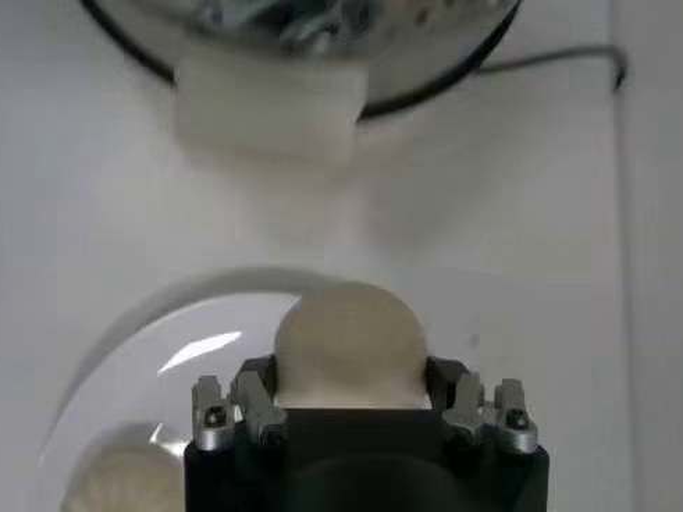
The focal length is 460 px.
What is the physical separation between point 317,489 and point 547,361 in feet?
1.126

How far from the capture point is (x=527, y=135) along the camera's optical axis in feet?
1.456

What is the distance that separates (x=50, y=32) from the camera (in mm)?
396

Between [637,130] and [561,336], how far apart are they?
0.687ft

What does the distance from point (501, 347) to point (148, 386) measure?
29.8 centimetres

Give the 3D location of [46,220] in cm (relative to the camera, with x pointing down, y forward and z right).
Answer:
(-2.9, 36.9, -24.5)

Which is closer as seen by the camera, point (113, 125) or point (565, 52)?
point (113, 125)

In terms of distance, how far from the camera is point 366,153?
41.8 centimetres

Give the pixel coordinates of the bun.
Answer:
[349,345]

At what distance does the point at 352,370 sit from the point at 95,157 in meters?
0.307

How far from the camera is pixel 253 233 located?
0.391 m

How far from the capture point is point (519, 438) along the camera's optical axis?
0.148 metres

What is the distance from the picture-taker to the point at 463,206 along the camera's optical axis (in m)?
0.422

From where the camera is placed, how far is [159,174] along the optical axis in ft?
1.275

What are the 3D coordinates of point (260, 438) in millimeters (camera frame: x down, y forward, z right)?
(59, 146, -26)

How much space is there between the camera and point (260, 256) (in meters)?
0.388

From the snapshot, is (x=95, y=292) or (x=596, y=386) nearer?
(x=95, y=292)

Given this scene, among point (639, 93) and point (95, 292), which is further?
point (639, 93)
